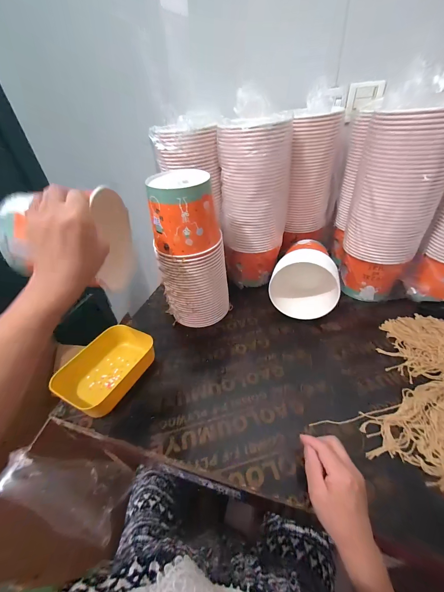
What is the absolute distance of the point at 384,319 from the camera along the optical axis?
600 millimetres

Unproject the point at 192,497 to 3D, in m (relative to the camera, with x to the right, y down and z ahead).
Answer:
(-0.073, 0.491, 0.576)

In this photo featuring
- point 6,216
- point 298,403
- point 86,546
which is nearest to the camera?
point 6,216

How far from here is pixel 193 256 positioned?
0.51 m

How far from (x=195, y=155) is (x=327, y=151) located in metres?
0.35

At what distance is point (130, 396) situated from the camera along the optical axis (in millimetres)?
499

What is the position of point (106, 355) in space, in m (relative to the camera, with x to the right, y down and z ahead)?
(-0.278, 0.145, 0.569)

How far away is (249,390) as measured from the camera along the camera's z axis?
490 mm

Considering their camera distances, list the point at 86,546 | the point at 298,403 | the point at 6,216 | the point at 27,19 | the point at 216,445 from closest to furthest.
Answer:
1. the point at 6,216
2. the point at 216,445
3. the point at 298,403
4. the point at 86,546
5. the point at 27,19

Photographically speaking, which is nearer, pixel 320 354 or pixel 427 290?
pixel 320 354

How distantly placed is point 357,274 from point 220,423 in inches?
19.96

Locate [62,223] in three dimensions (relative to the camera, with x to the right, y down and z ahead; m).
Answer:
(-0.181, -0.082, 0.267)

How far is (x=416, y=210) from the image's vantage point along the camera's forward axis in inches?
19.53

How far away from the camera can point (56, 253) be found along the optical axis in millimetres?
268

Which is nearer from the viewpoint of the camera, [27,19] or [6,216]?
[6,216]

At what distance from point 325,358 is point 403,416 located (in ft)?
0.53

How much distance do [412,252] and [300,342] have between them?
345 mm

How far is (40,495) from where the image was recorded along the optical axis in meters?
0.53

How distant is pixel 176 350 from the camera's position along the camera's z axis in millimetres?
584

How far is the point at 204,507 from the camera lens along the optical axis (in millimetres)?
549

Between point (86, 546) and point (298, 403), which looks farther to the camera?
point (86, 546)

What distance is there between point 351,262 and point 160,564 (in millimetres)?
672

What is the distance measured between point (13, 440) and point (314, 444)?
2.138ft
